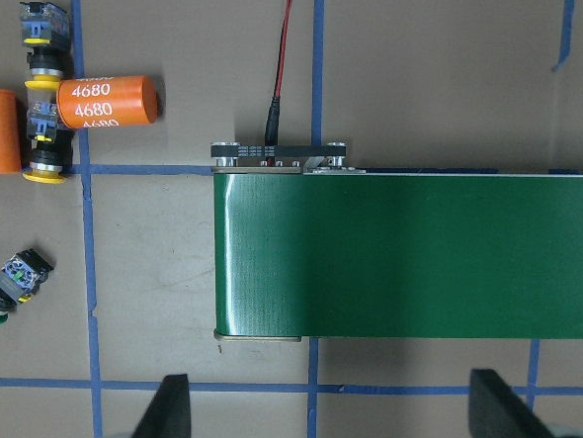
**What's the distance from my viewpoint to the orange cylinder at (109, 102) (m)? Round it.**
about 0.42m

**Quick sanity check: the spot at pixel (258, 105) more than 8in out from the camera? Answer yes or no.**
yes

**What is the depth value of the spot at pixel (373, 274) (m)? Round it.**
about 0.41m

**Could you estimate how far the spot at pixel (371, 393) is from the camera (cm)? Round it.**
about 51cm

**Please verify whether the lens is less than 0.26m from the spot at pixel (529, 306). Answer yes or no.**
no

